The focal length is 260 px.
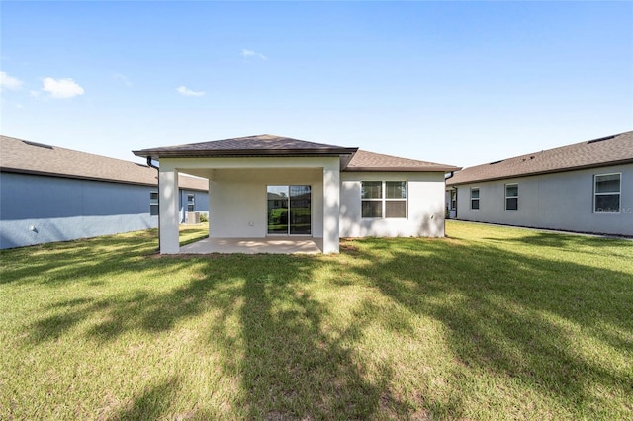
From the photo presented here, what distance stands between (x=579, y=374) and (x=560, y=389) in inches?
16.2

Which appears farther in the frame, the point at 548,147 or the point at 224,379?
the point at 548,147

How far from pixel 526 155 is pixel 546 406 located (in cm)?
2052

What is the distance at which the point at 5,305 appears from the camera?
4.04 meters

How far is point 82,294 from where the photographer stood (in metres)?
4.54

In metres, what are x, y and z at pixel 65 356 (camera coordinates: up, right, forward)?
(-1.54, -2.64, 2.74)

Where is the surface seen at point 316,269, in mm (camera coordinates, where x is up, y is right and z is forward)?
(-1387, 12, 6141)

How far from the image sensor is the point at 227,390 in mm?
2266

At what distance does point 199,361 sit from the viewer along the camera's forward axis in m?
2.67

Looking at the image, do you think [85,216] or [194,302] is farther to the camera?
[85,216]

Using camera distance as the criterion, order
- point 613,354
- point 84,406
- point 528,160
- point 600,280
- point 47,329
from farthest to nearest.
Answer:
point 528,160, point 600,280, point 47,329, point 613,354, point 84,406

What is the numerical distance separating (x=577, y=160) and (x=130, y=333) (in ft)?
58.0

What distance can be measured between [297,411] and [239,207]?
9.74m

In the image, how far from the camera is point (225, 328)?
3.33 metres

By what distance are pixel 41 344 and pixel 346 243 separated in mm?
8018

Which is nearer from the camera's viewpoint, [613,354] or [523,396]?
[523,396]

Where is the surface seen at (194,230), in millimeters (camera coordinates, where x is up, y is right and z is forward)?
(-1125, -6780, 14461)

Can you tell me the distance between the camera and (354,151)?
7.36 meters

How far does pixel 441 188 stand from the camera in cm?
1141

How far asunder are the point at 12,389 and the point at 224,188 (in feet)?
30.2

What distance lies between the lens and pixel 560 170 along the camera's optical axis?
41.0 ft

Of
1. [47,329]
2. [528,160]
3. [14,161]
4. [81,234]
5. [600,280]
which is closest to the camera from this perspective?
[47,329]

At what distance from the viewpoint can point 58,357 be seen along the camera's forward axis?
2725 millimetres
